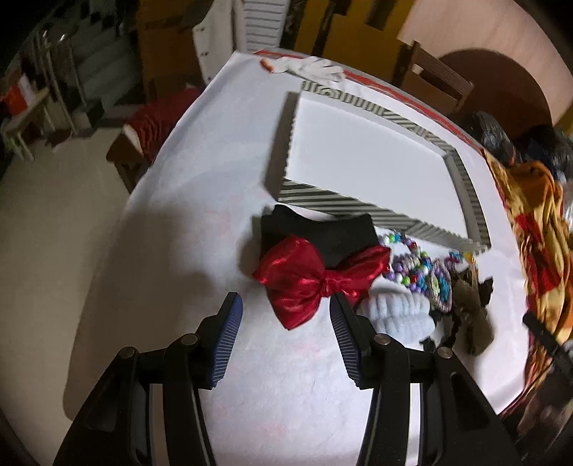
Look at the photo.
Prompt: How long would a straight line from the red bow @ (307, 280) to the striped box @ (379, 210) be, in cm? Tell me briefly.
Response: Straight line: 10.5 cm.

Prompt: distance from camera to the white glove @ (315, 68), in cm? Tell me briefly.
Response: Roughly 37.6 cm from the viewpoint.

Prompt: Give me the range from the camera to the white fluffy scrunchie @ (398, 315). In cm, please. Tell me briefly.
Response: Maybe 15.7 cm.

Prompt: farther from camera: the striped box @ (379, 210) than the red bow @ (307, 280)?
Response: Yes.

